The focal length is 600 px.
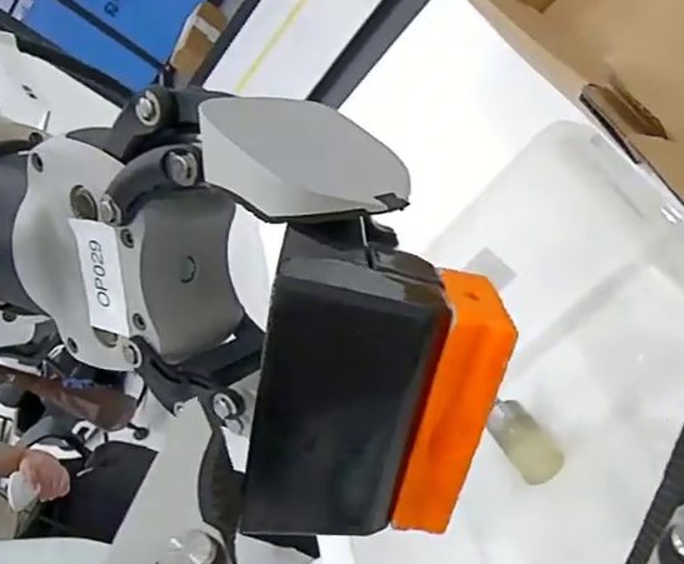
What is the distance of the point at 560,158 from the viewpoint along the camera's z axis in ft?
0.974

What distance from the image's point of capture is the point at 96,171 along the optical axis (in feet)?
0.636

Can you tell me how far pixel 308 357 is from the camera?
0.388 feet

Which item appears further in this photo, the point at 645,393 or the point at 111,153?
the point at 645,393

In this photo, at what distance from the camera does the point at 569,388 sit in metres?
0.325

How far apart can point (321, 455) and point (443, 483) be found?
2.8 cm

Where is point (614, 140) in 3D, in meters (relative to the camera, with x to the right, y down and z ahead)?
(0.117, -0.062, 0.266)

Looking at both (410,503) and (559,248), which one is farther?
(559,248)

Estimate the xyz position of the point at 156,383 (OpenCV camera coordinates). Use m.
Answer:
(-0.061, 0.036, 0.200)

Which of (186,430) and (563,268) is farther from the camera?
(563,268)

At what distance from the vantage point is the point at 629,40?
1.374 ft

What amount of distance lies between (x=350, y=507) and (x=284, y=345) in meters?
0.040

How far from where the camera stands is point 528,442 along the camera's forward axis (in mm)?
314

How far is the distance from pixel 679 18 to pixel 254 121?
0.359 m

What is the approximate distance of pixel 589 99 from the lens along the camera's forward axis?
0.278 m

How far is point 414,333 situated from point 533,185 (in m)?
0.219

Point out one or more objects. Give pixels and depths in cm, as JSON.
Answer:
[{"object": "orange block", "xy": [457, 393], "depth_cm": 12.2}]

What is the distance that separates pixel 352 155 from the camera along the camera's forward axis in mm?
159
